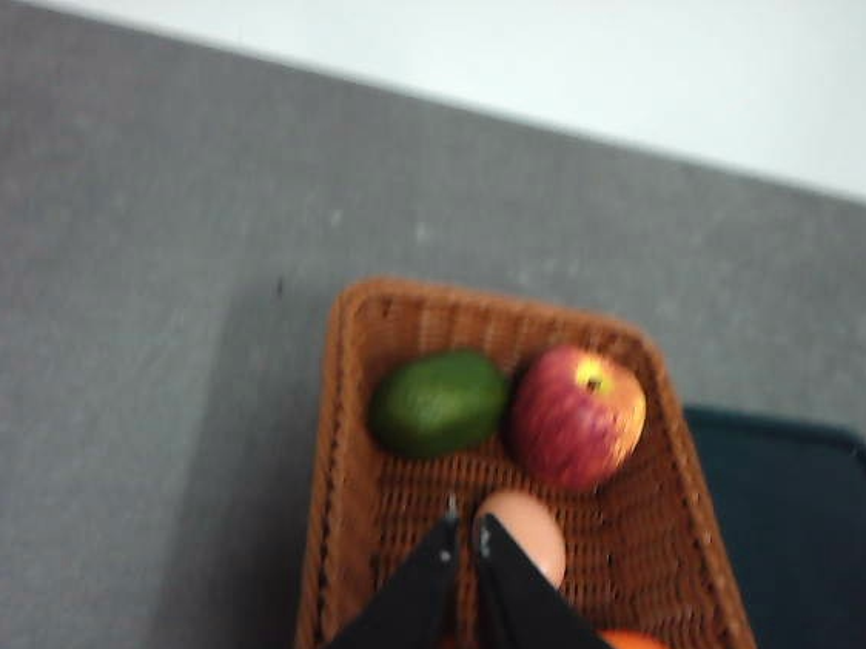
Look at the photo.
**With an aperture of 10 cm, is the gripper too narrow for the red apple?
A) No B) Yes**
A)

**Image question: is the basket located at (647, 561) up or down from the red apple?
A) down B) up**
A)

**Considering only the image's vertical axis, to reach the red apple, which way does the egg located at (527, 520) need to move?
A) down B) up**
B)

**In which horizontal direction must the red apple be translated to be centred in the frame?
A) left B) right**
A)

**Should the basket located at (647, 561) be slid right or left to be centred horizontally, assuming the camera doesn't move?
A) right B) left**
B)

